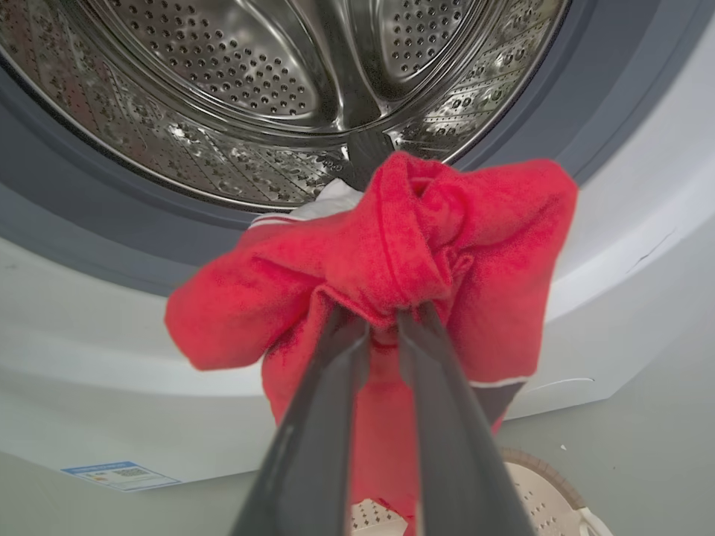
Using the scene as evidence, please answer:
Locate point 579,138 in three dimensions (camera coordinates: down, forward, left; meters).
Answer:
(-0.065, 0.170, -0.110)

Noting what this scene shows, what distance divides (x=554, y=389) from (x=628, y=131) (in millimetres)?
299

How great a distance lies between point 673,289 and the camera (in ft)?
0.823

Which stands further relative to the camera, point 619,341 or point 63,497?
point 63,497

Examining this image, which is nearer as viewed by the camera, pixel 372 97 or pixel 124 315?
pixel 124 315

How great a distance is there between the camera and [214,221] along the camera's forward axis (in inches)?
10.17

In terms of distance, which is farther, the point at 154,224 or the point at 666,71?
the point at 154,224

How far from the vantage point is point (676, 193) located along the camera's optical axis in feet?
0.645

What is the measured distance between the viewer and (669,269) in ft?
0.751

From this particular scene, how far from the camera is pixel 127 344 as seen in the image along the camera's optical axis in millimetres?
255

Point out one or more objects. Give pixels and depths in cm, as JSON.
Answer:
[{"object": "steel drum", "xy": [274, 74], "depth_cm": 50.7}]

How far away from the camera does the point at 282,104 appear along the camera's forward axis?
54.0 centimetres

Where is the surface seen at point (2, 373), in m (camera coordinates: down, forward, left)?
(0.064, 0.234, 0.216)

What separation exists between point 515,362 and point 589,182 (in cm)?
13.9

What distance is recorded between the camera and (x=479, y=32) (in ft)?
1.497

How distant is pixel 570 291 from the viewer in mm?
248

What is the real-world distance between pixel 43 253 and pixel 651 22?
0.296 m

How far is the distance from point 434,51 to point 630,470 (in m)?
0.598
